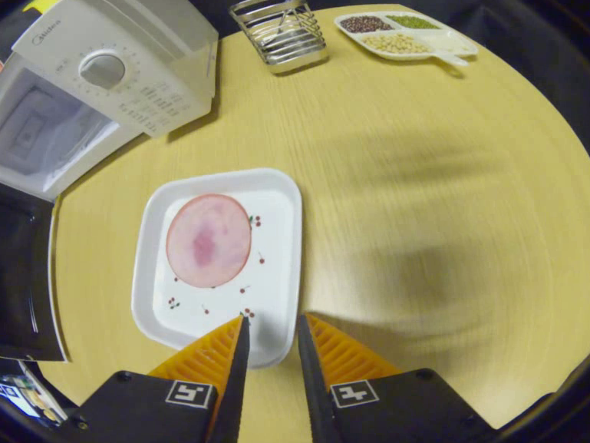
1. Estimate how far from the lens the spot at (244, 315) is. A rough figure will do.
162 mm
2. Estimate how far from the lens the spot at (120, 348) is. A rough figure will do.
184 mm
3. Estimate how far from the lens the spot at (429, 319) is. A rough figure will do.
128 mm
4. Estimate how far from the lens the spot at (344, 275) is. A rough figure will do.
153 mm
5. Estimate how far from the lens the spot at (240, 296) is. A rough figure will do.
167 mm
